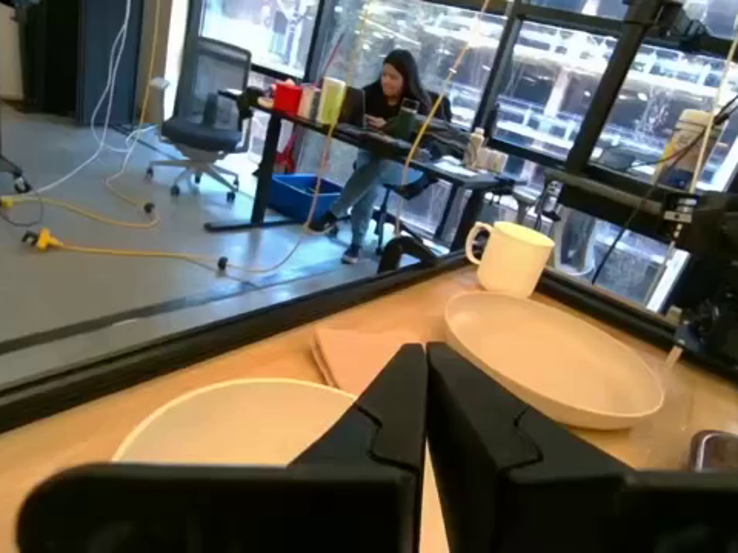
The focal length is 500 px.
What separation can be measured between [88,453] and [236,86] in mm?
3517

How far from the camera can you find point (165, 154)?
4018mm

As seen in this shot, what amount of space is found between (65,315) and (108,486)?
2.068m

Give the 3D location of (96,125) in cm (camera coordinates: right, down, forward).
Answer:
(-230.9, -128.1, 416.2)

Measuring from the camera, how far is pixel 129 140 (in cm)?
410.6

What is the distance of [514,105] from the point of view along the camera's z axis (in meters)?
3.327

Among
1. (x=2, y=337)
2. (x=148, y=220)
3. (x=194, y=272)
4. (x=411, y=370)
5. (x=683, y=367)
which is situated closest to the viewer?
(x=411, y=370)

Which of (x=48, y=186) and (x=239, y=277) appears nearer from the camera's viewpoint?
(x=239, y=277)

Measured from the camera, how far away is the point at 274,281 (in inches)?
98.75

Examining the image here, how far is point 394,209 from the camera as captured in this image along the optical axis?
3.529 metres

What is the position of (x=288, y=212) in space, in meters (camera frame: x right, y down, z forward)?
(-0.537, -0.423, 3.308)

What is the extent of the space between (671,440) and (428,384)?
49.0cm

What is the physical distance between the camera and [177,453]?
9.12 inches

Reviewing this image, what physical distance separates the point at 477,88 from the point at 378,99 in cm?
102.4

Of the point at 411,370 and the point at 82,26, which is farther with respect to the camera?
the point at 82,26

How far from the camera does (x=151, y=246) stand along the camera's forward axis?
248.6 cm

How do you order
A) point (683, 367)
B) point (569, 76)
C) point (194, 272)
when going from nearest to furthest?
point (683, 367) → point (194, 272) → point (569, 76)

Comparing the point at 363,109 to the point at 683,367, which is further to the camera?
the point at 363,109

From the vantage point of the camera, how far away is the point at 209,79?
332.8cm

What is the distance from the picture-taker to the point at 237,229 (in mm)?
2999

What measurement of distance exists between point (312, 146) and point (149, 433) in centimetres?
342.5

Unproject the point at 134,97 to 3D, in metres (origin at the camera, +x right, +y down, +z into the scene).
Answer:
(-2.014, -1.537, 4.233)

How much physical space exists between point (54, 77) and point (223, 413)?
4819 mm
